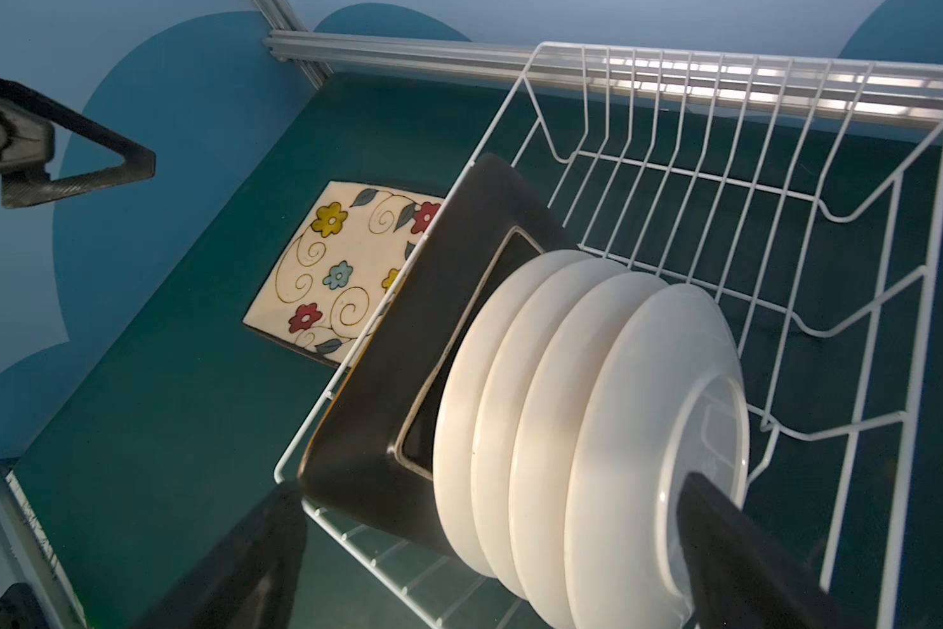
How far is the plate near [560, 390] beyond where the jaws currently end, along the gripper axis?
97 millimetres
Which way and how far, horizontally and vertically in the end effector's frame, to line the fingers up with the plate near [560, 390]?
38 millimetres right and 57 millimetres down
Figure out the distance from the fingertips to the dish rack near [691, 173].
425 millimetres
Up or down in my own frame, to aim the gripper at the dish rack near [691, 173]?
down
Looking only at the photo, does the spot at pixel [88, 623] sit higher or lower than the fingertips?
lower
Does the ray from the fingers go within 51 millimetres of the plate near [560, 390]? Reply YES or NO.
NO
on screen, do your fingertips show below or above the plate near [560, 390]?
below
